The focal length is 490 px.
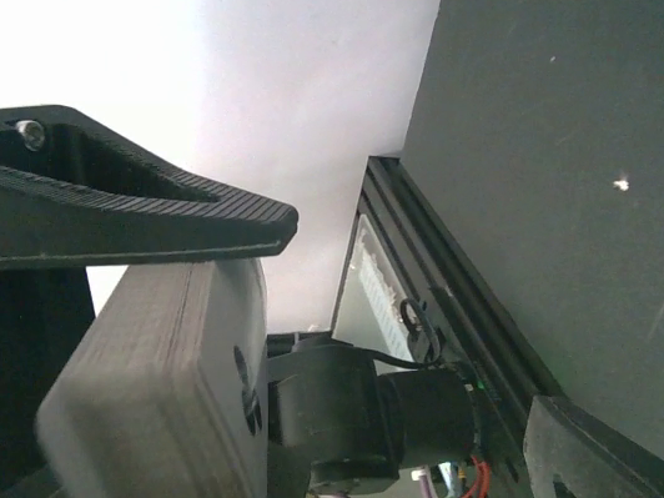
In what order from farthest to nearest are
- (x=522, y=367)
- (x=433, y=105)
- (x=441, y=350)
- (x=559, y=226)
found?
(x=433, y=105) → (x=441, y=350) → (x=522, y=367) → (x=559, y=226)

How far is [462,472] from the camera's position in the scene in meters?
0.343

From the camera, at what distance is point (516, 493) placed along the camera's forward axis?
0.287 m

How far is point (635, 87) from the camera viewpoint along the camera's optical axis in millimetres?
218

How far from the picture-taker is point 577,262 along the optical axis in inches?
9.98

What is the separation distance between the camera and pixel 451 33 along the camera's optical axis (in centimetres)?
38.3

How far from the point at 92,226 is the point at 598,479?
0.286ft

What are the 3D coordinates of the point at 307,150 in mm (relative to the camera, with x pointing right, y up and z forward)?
(-27, 109, 542)

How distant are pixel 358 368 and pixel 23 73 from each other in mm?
400

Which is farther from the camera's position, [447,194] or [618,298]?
[447,194]

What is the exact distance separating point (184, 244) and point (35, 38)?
1.476 feet

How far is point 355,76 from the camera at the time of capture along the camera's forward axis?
50.0cm

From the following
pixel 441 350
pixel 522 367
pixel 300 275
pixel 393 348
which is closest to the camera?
pixel 522 367

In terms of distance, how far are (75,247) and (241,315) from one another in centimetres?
3.0

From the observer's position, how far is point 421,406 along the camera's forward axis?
0.996 feet

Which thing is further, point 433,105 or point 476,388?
point 433,105

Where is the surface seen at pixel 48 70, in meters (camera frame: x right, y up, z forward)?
(-0.256, 0.161, 0.443)

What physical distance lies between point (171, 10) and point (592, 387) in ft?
1.429

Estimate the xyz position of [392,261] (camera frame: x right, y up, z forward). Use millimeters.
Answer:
(60, -12, 484)

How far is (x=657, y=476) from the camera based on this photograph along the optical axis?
60mm

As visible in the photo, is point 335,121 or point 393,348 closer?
point 393,348

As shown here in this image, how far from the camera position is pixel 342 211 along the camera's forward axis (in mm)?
602

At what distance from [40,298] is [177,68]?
38.7 cm
